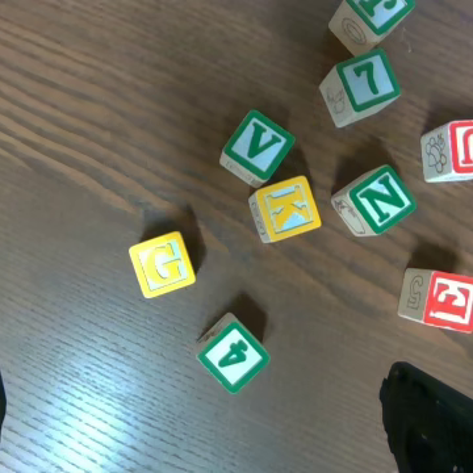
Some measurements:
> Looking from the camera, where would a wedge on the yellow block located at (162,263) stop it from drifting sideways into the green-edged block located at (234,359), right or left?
right
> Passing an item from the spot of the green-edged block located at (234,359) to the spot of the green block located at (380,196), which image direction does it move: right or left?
right
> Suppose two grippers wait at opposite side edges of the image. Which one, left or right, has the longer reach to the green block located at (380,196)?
left
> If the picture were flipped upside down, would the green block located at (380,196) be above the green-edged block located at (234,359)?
no
